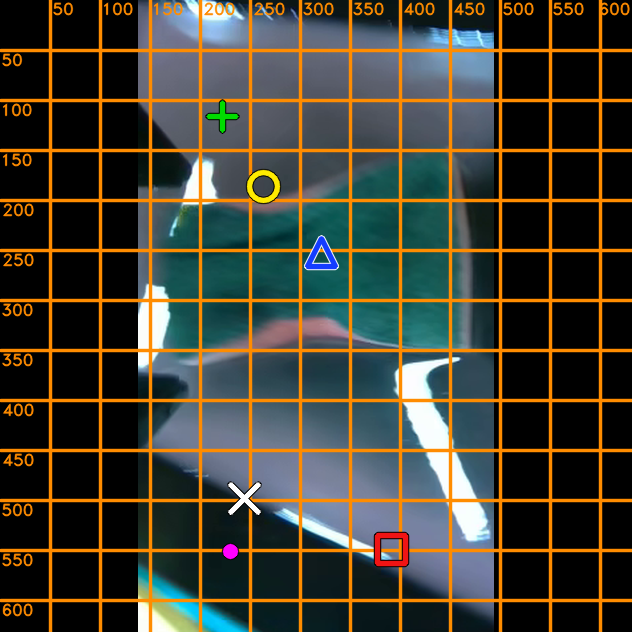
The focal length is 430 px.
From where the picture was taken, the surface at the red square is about 0.143 meters away.
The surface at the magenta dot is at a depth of 0.159 meters.
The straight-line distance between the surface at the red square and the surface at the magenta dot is 0.057 meters.
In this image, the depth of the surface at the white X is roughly 0.158 meters.
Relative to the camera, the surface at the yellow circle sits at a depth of 0.156 meters.
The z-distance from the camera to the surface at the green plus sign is 0.161 meters.
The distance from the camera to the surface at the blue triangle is 0.122 meters.
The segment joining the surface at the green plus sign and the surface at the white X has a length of 0.142 meters.
